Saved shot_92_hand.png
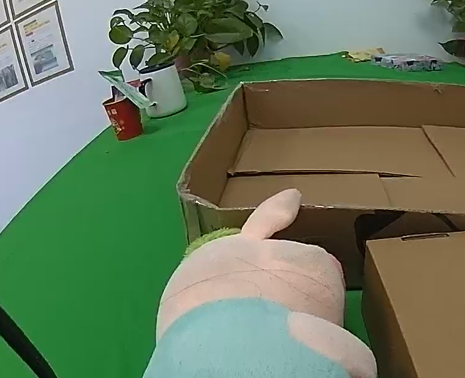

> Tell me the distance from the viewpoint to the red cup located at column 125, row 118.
Roughly 691 millimeters.
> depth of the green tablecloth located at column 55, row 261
384 millimeters.
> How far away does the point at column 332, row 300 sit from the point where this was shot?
It's 159 millimeters away.
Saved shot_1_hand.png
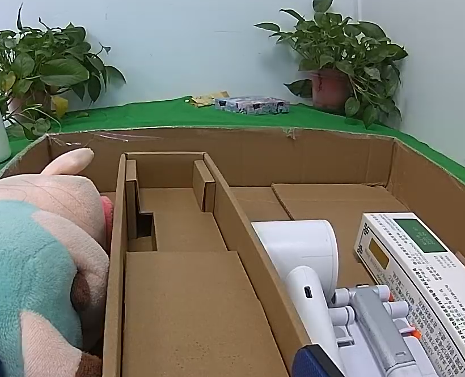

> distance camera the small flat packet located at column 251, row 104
Its depth is about 916 millimeters.
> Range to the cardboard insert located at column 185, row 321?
It's 150 millimeters away.
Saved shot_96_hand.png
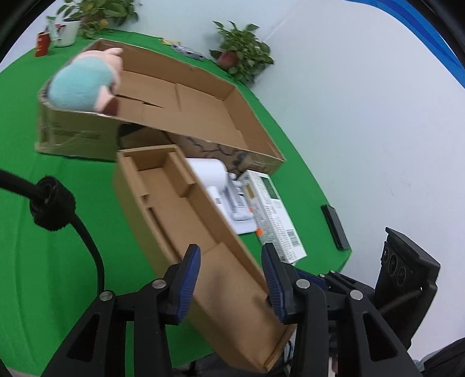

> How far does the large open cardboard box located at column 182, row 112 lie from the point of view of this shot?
That's 389 millimeters.
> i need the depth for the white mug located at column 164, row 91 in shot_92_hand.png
Estimated at 775 millimeters.
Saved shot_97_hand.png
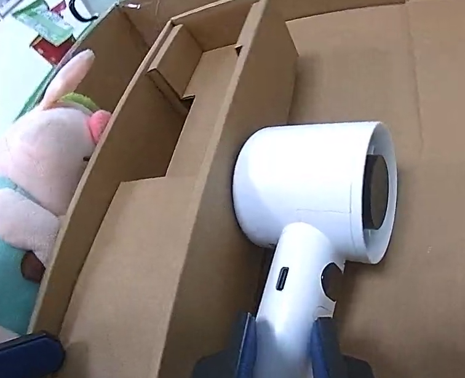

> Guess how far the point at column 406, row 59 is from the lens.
Approximately 228 millimeters.
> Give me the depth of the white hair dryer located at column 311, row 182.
139 millimeters.
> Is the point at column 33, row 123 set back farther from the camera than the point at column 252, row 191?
yes
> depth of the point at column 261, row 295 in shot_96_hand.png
Estimated at 169 millimeters.
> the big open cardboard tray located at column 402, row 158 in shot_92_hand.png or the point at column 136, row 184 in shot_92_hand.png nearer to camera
The big open cardboard tray located at column 402, row 158 in shot_92_hand.png is nearer the lens.
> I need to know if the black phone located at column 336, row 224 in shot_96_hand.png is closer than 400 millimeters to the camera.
no
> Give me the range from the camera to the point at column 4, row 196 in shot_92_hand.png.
The point at column 4, row 196 in shot_92_hand.png sits about 1736 millimeters away.
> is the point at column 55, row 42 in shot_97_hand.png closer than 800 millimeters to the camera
yes
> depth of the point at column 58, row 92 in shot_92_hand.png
Somewhere near 1442 millimeters.
